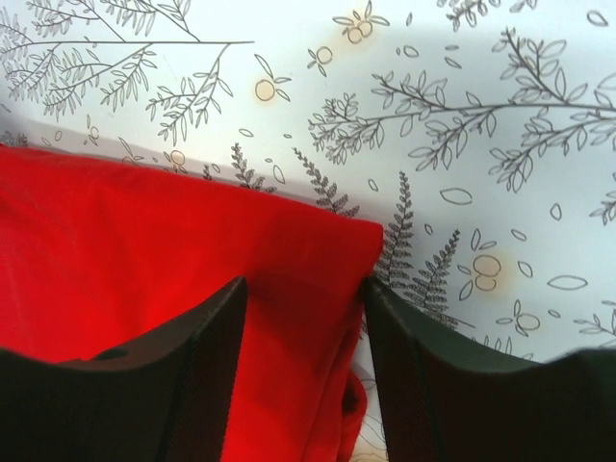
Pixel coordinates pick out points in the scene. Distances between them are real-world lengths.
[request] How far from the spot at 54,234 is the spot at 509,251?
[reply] approx 8.1 inches
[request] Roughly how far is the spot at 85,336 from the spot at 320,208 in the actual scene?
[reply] 6.0 inches or so.
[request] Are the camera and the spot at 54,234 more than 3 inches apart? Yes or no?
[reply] Yes
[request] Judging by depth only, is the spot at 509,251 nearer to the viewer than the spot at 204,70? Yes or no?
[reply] Yes
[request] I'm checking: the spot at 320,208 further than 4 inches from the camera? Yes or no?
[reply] Yes
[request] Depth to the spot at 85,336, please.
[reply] Somewhere near 8.1 inches.
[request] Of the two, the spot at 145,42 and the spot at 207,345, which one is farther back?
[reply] That would be the spot at 145,42.
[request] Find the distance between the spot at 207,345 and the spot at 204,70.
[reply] Estimated: 4.7 inches.
